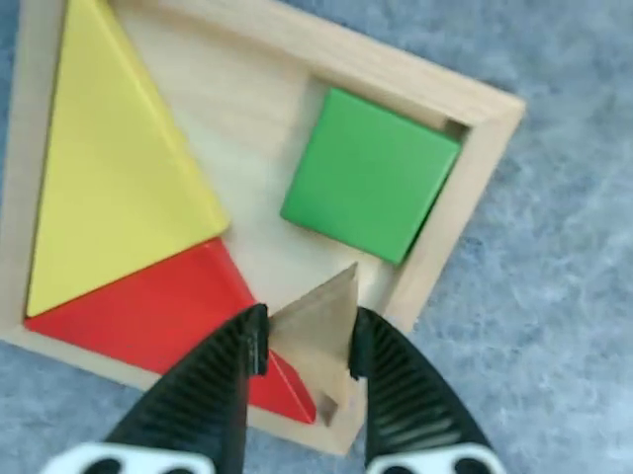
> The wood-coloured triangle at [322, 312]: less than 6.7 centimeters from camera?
No.
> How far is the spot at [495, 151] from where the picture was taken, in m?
Roughly 0.110 meters.
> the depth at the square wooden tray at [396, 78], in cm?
Roughly 10.5 centimeters.
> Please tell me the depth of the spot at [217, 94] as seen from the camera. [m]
Roughly 0.116 meters.
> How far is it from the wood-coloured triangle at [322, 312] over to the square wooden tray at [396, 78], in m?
Roughly 0.060 meters.
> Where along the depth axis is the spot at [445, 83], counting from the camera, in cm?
Roughly 10.5 centimeters.
